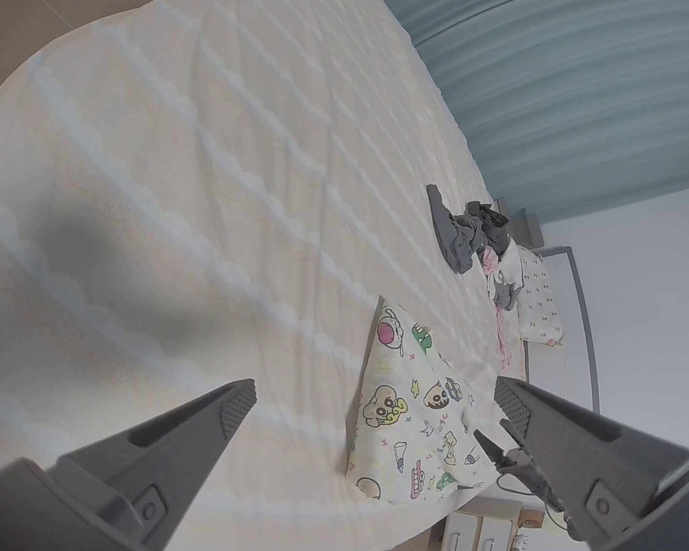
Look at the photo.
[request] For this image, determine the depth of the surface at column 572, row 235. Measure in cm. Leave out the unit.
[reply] 148.0
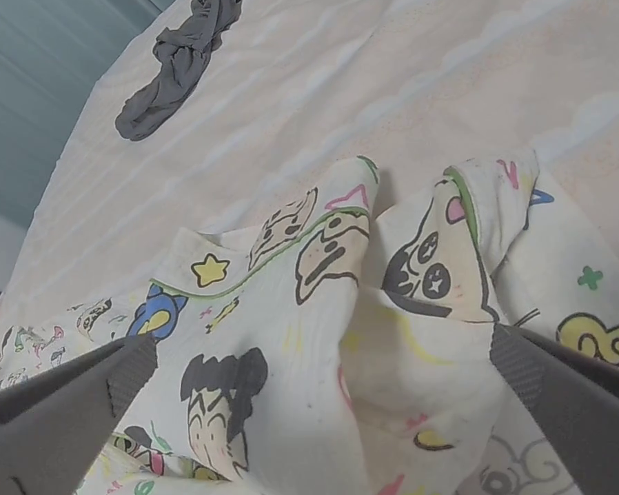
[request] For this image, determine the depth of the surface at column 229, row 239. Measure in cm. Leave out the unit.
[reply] 22.2
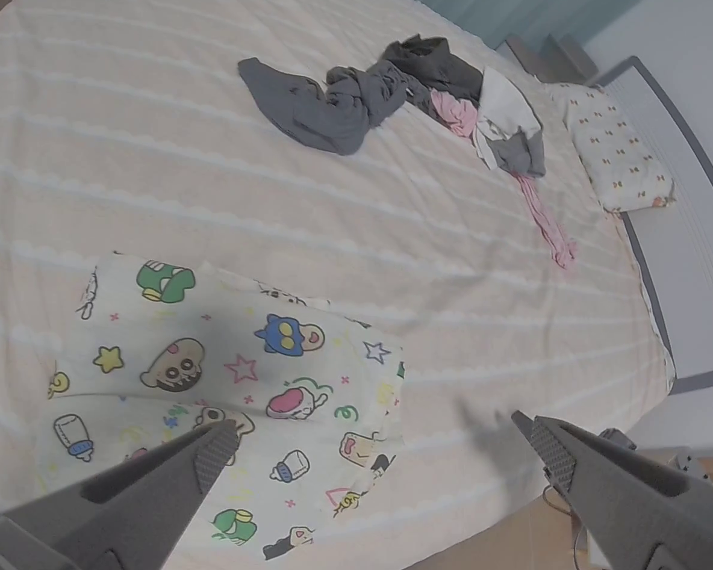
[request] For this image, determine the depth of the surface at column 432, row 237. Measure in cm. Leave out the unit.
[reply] 45.4
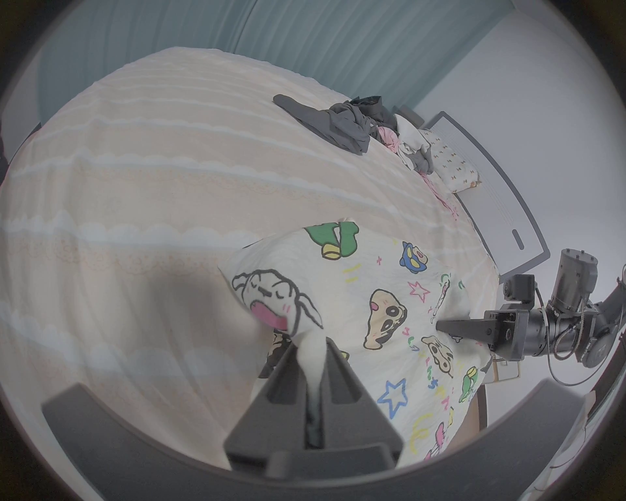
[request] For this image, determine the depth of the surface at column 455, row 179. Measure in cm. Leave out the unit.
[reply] 89.2
